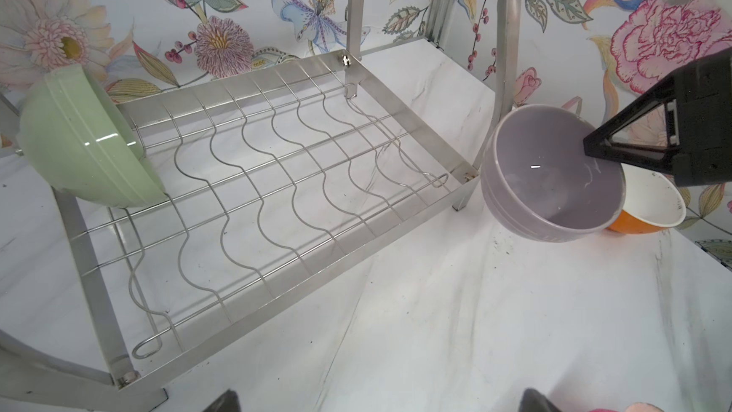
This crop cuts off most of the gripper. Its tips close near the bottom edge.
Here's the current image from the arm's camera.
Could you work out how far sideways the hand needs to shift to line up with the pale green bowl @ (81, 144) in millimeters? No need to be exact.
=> left: 223
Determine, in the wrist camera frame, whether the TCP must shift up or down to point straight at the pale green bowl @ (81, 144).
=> up
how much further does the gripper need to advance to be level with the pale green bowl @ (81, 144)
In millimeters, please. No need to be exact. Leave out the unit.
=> 163
